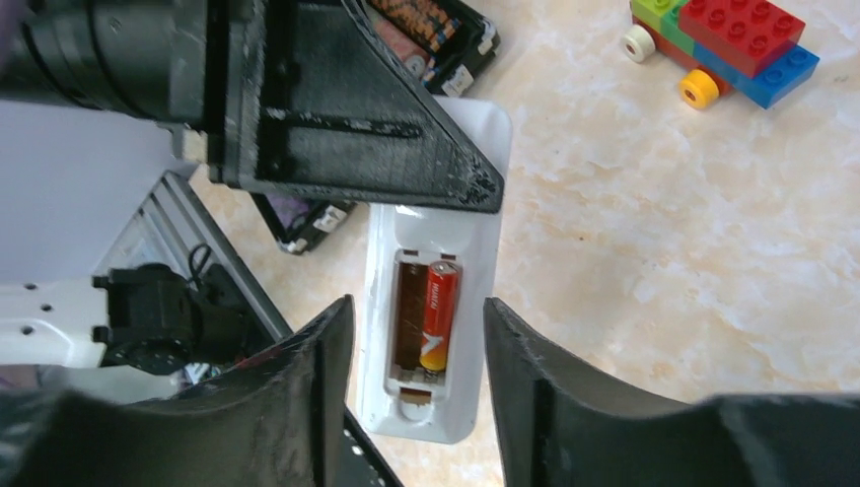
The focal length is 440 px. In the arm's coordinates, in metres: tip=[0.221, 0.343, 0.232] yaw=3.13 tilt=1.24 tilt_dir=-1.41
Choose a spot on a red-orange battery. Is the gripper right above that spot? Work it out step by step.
Red-orange battery: pixel (440, 315)
Going straight down, the gripper lands at: (429, 311)
Error right in the image ≈ 0.003 m
Error up in the image ≈ -0.001 m
Image right, in the arm's axes = (cos(yaw), sin(yaw)) = (cos(3.13), sin(3.13)) = (-1.000, 0.012)
Image up, in the arm's axes = (-sin(yaw), cos(yaw)) = (-0.012, -1.000)
Move = error right × image right + error up × image up = 0.003 × (-1.000, 0.012) + (-0.001) × (-0.012, -1.000) = (-0.003, 0.001) m
New position = tip + move = (0.221, 0.343) + (-0.003, 0.001) = (0.218, 0.344) m
Length of the move = √((-0.003)² + 0.001²) = 0.003 m
Lined up (within 0.02 m)? 0.003 < 0.02, so yes
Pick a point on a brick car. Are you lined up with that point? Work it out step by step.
Brick car: pixel (725, 46)
Going straight down, the gripper lands at: (429, 311)
Error right in the image ≈ 0.139 m
Error up in the image ≈ 0.181 m
Image right, in the arm's axes = (cos(yaw), sin(yaw)) = (cos(3.13), sin(3.13)) = (-1.000, 0.012)
Image up, in the arm's axes = (-sin(yaw), cos(yaw)) = (-0.012, -1.000)
Move = error right × image right + error up × image up = 0.139 × (-1.000, 0.012) + 0.181 × (-0.012, -1.000) = (-0.141, -0.179) m
New position = tip + move = (0.221, 0.343) + (-0.141, -0.179) = (0.080, 0.164) m
Length of the move = √((-0.141)² + (-0.179)²) = 0.228 m
Lined up (within 0.02 m)? 0.228 ≥ 0.02, so no
